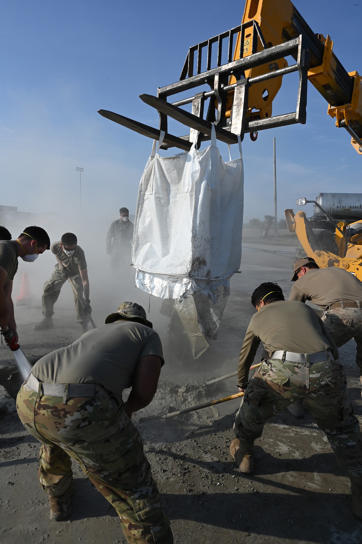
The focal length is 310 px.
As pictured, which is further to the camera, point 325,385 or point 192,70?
point 192,70

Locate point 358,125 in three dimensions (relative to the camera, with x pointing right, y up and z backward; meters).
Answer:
(3.21, 2.65, -5.59)

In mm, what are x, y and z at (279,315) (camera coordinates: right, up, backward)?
(739, -324, -2312)

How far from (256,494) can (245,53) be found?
11.9ft

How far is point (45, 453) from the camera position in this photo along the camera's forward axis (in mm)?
1936

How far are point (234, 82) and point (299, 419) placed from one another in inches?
127

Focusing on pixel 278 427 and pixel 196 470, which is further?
pixel 278 427

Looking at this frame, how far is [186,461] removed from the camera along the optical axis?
8.43 feet

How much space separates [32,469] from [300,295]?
2980 mm

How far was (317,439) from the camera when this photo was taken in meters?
2.83

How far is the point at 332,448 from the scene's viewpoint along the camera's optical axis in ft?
7.36

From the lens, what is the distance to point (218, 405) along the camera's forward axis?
3451 mm

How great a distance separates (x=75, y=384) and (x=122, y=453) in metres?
0.44

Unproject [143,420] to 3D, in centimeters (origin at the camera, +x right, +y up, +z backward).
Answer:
(-38, -149, -311)

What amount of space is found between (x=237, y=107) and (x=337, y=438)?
259 cm

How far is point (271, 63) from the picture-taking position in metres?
3.05

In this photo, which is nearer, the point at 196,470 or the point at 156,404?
the point at 196,470

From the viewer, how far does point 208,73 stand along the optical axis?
2.62 m

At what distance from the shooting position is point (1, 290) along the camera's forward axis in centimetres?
294

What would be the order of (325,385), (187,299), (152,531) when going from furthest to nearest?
(187,299)
(325,385)
(152,531)

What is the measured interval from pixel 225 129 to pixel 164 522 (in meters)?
2.81

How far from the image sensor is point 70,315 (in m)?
6.49

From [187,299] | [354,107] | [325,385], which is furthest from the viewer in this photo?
[354,107]
